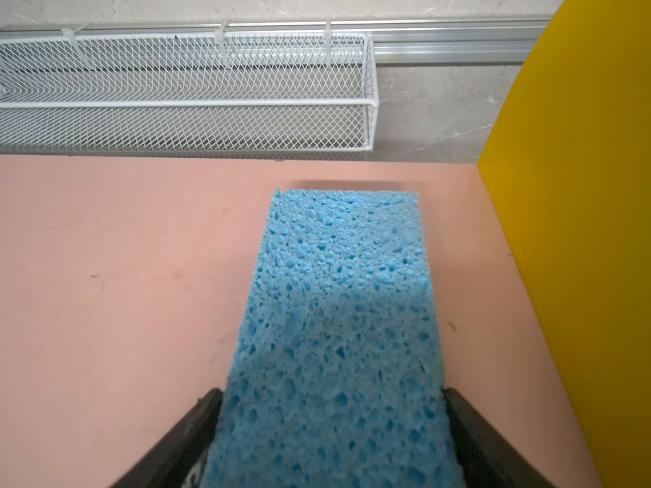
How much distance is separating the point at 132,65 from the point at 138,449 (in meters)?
0.354

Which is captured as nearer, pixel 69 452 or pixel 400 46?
pixel 69 452

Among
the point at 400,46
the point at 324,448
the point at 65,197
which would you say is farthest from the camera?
the point at 400,46

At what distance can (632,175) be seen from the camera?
0.078 metres

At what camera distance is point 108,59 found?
299mm

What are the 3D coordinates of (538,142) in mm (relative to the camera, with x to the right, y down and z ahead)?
(94, -42, 118)

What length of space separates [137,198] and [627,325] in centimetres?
22.4

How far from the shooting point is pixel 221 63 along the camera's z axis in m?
0.295

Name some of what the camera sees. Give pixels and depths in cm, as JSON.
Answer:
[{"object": "light blue sponge", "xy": [341, 275], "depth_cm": 11.0}, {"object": "yellow side panel", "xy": [616, 253], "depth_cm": 8.1}]

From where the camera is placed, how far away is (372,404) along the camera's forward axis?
0.082 m

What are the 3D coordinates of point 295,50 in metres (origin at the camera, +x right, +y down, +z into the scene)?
(-0.030, -0.186, 0.281)

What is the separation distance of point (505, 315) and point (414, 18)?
29.1 centimetres

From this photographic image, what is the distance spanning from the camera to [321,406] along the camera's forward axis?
0.082m

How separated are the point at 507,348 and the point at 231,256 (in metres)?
0.130

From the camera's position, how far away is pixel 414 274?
10.9cm

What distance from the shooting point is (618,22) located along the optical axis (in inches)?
3.29

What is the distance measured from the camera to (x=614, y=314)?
3.19 inches
